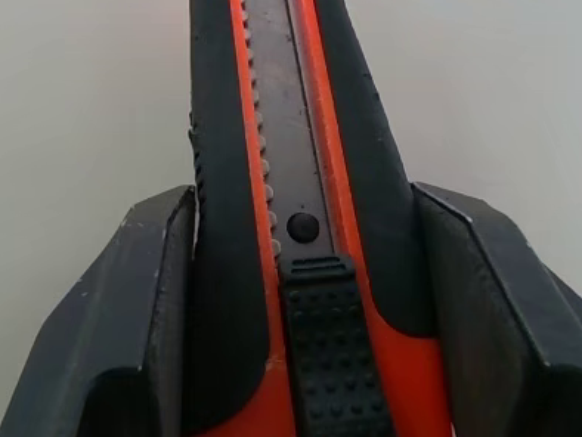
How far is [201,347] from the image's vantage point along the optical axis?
75 mm

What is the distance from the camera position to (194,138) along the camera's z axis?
0.091 metres

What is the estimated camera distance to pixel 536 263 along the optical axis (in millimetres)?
68

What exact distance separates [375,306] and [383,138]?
0.088ft

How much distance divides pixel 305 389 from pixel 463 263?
24mm

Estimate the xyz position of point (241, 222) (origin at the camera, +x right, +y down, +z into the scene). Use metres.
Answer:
(-0.007, 0.000, 0.082)

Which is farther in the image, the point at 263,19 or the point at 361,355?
the point at 263,19

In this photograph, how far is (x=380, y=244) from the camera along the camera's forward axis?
0.271 feet

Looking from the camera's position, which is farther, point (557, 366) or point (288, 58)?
point (288, 58)

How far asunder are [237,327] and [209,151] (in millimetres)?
27

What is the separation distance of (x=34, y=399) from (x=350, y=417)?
0.036 meters

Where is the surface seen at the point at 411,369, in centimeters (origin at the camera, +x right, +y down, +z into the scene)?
(1.5, 1.9, 7.6)

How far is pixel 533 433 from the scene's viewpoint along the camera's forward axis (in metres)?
0.063

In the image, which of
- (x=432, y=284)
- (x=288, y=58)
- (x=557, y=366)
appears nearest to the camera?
(x=557, y=366)

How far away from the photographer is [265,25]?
103mm

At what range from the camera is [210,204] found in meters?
0.083

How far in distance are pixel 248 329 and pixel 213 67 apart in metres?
0.044

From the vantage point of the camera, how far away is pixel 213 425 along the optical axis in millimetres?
71

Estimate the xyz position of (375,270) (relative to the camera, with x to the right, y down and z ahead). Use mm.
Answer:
(11, 7, 81)

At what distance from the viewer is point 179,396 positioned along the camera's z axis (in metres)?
0.069

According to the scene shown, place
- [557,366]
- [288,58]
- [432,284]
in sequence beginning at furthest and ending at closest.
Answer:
[288,58] > [432,284] > [557,366]

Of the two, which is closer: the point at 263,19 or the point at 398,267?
the point at 398,267

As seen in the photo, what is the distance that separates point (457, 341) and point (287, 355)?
0.021m
